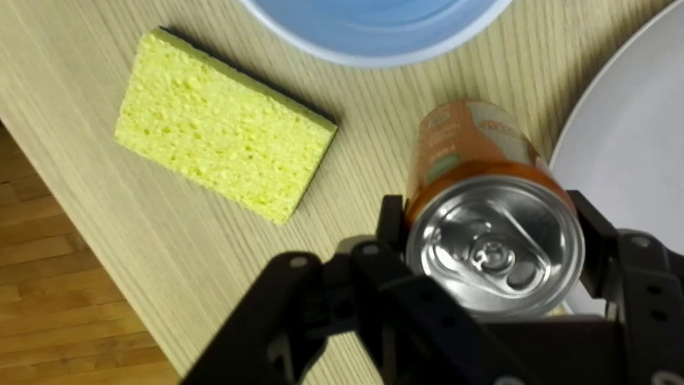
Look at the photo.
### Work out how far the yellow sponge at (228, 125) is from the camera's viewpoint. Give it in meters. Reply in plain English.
In camera coordinates, the yellow sponge at (228, 125) has a depth of 0.247 m.

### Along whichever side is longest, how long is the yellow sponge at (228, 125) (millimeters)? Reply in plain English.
The real-world length of the yellow sponge at (228, 125) comes to approximately 110 mm.

